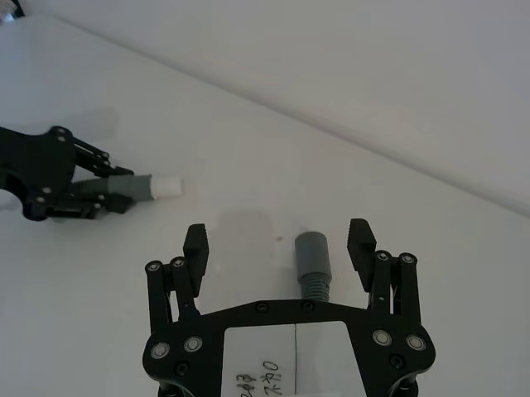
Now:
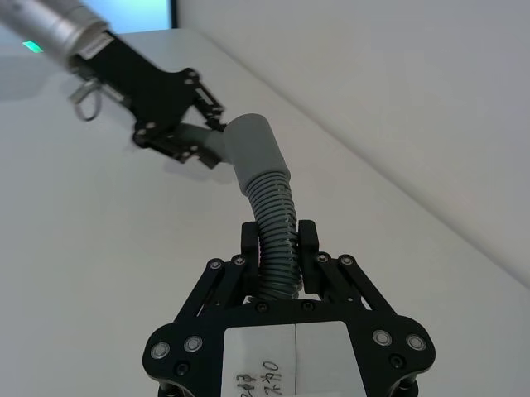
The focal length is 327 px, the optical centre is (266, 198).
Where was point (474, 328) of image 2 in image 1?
[420, 243]
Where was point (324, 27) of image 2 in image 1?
out of view
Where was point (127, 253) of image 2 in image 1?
[26, 303]
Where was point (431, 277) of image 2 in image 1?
[369, 208]
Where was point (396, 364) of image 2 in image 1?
on the gripper
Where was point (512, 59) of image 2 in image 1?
out of view
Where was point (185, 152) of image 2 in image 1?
moved
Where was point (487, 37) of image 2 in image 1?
out of view
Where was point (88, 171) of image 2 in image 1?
out of view
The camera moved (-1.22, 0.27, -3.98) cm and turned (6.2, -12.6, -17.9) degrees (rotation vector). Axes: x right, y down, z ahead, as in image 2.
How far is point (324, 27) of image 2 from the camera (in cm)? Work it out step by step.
Same point in image 1: out of view, so can't triangulate
Estimated depth ≈ 43.6 cm
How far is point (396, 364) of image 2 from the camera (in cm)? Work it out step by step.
Same point in image 1: it moves with the camera, so can't triangulate
Estimated depth ≈ 9.8 cm
